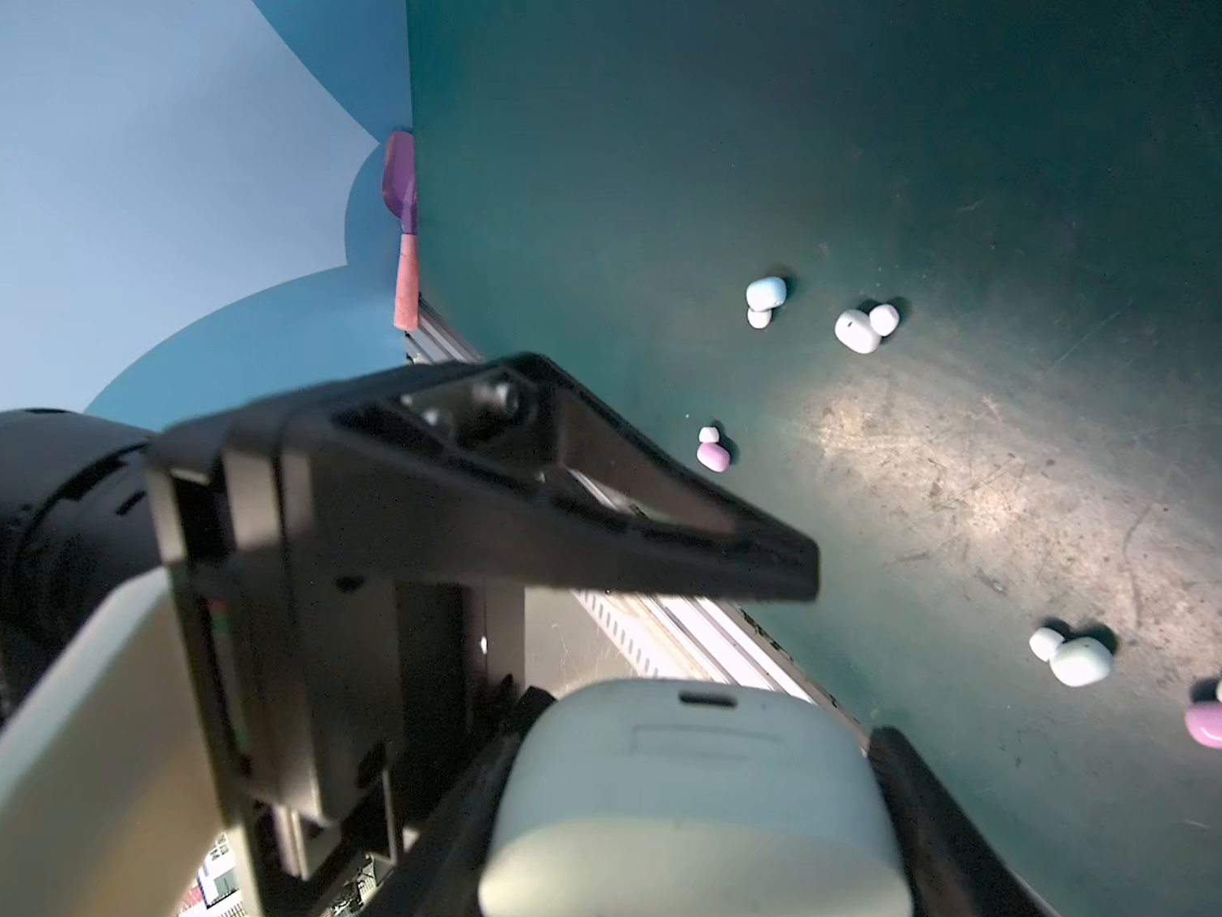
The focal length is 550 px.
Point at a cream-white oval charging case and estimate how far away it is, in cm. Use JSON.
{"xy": [694, 847], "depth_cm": 6.8}
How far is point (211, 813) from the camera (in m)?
0.091
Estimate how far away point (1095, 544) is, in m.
0.212
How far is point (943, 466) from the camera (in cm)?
24.7
